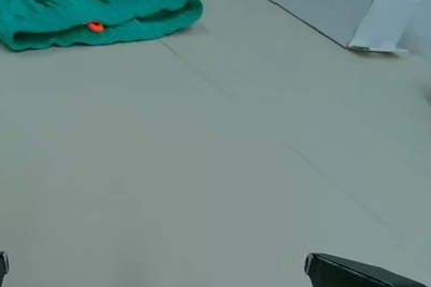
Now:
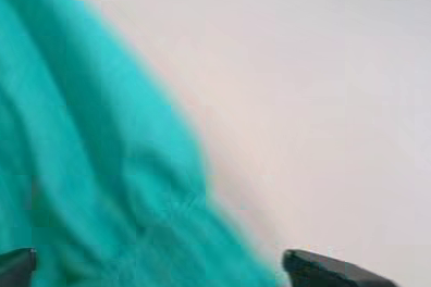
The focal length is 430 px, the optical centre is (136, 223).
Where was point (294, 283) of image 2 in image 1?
on the gripper
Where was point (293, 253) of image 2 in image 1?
on the gripper
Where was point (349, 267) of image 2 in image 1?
on the gripper
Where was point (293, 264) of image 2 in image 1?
on the gripper
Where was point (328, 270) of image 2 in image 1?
on the gripper
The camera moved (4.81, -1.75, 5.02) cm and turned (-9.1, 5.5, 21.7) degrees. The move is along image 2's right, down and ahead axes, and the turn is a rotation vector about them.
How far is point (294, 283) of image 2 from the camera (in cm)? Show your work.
Same point in image 1: it moves with the camera, so can't triangulate
Depth: about 9.6 cm
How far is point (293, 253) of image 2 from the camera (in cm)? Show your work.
Same point in image 1: it moves with the camera, so can't triangulate
Depth: about 9.6 cm
